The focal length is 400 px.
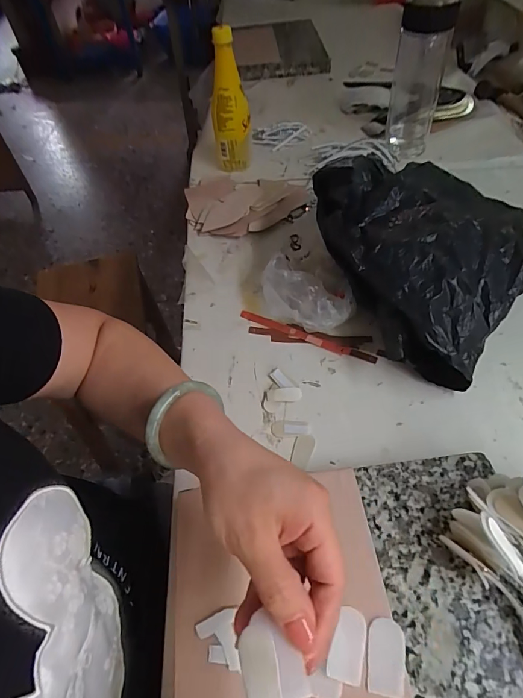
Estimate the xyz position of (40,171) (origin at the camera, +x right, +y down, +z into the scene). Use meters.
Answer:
(-1.281, -1.027, 2.318)

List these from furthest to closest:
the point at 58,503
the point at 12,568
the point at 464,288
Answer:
the point at 464,288, the point at 58,503, the point at 12,568

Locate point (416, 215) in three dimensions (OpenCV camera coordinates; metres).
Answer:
(0.164, -0.141, 0.423)

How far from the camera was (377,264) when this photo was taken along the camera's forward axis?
39.7 centimetres

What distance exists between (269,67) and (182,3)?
2.841ft

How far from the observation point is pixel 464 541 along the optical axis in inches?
11.98

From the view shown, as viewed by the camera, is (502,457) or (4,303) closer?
(4,303)

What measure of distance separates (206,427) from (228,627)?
0.501 feet

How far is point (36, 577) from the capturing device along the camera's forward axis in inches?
7.86

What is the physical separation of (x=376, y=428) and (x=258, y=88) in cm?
103.2

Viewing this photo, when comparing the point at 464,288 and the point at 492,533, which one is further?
the point at 464,288

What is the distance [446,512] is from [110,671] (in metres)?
0.274

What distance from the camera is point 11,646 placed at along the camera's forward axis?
0.183 metres

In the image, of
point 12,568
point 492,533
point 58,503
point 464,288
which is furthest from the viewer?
point 464,288

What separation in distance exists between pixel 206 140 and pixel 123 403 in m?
0.609

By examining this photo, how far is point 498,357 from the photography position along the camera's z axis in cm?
45.1

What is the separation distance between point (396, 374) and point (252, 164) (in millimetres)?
485

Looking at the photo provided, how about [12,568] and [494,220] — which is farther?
[494,220]

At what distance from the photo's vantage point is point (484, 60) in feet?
3.380

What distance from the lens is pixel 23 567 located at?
0.197 meters

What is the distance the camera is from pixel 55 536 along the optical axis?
0.712 feet

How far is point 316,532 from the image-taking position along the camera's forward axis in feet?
0.708

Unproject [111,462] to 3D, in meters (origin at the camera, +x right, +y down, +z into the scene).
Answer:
(-0.193, 0.146, 0.514)
